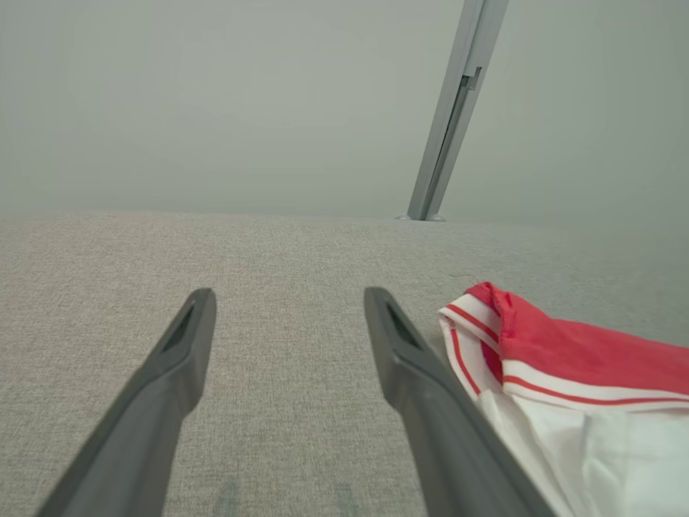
[INFO] Euclidean distance the grey metal post at 455,103 to the surface at 527,87: 12.2 centimeters
